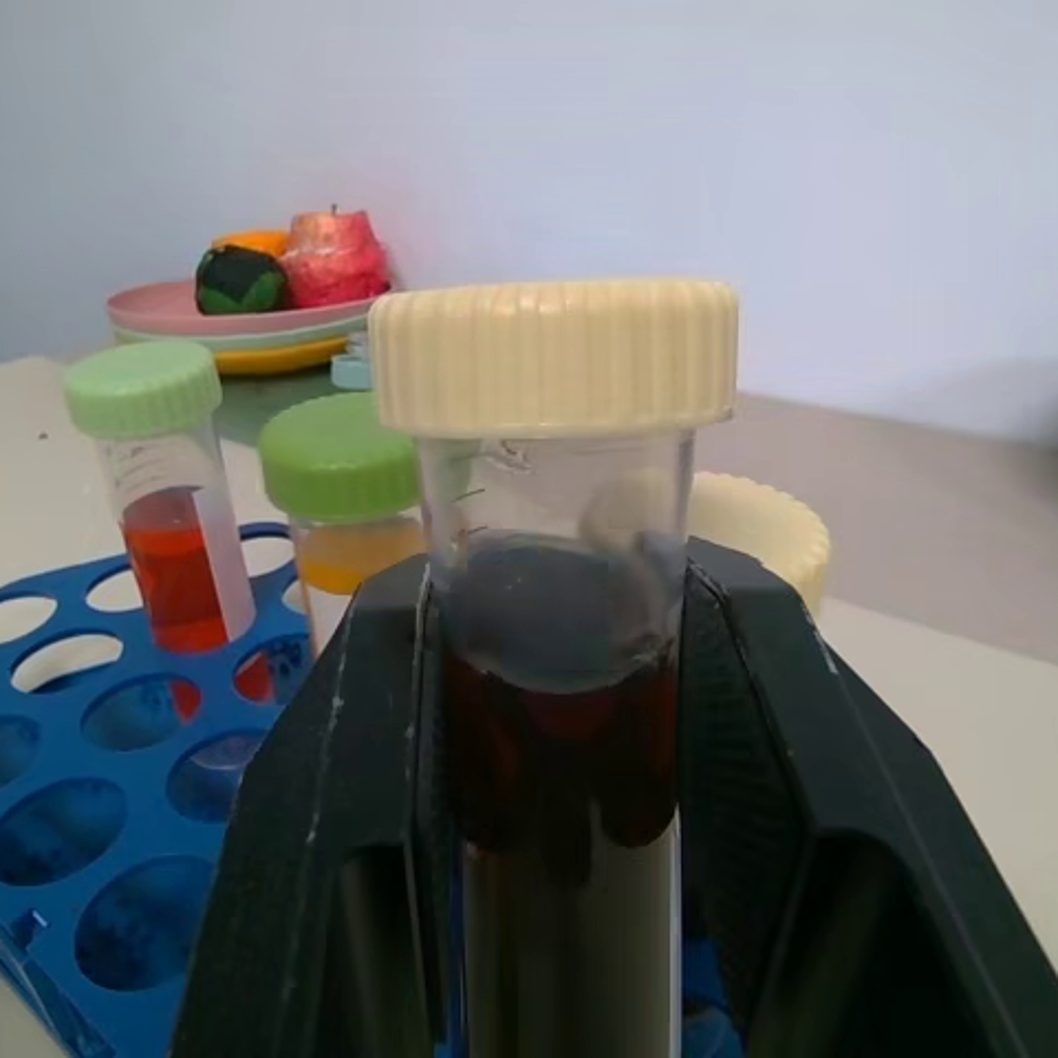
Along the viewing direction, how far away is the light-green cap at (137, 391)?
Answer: 18.4 cm.
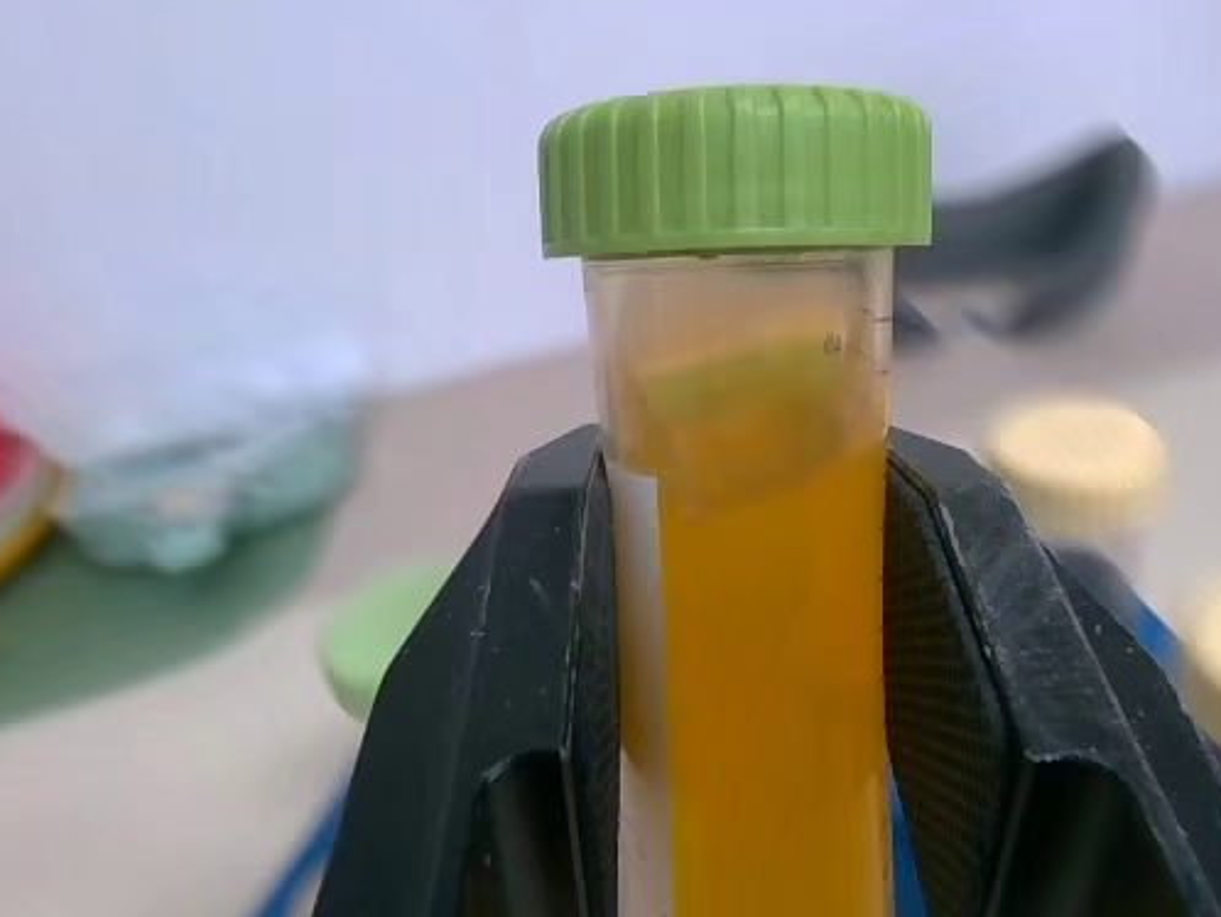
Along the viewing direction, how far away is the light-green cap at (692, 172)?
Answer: 7.0 cm.
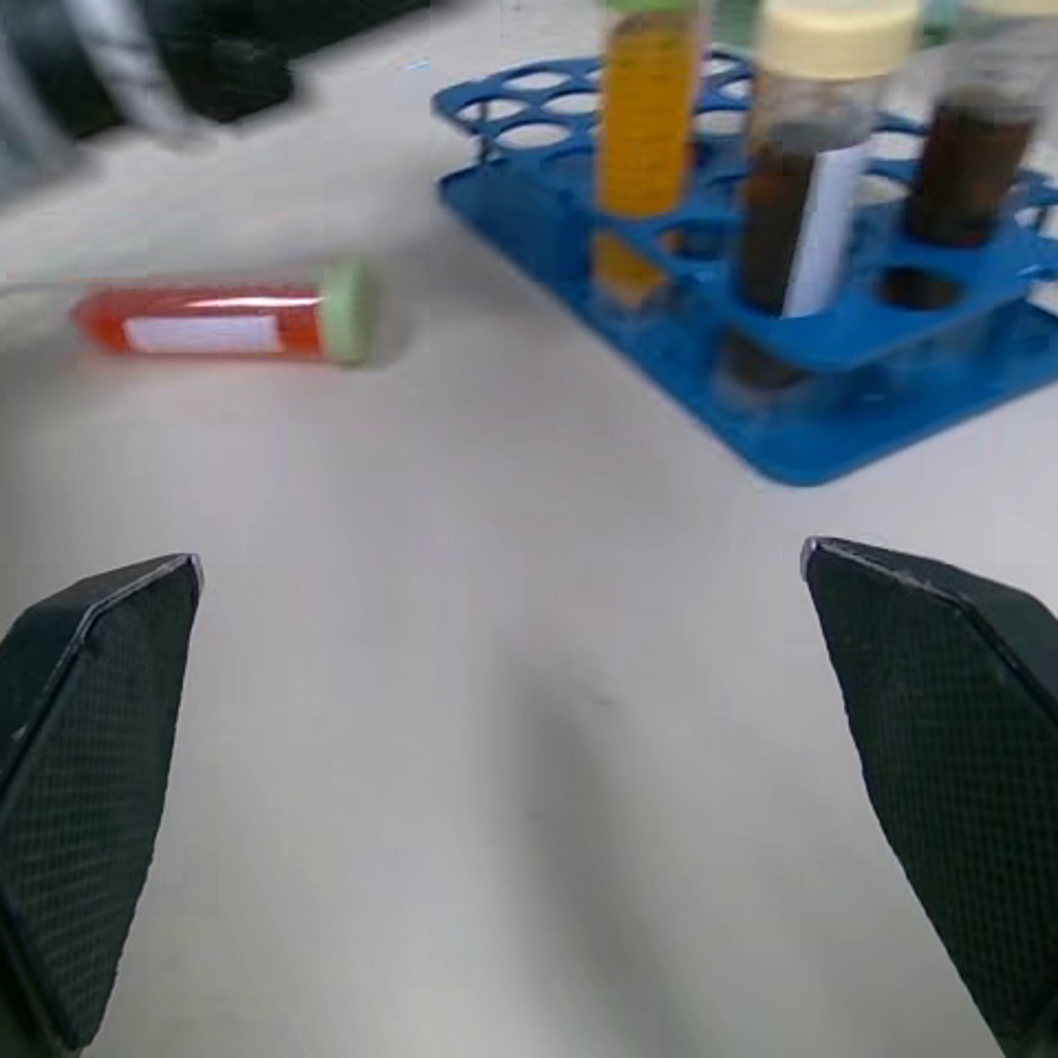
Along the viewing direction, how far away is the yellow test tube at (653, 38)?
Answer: 24.3 cm.
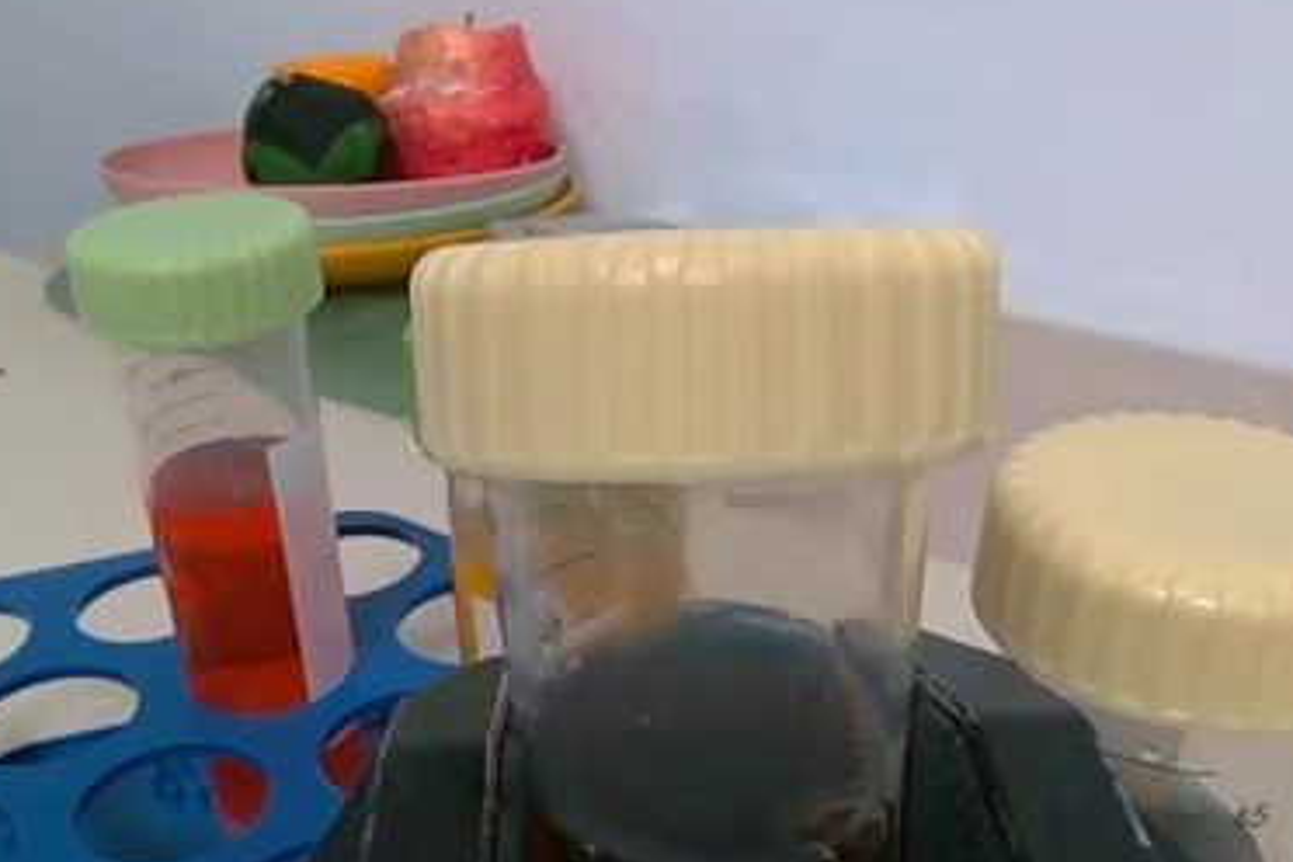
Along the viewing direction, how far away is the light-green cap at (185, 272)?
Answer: 17.4 cm.
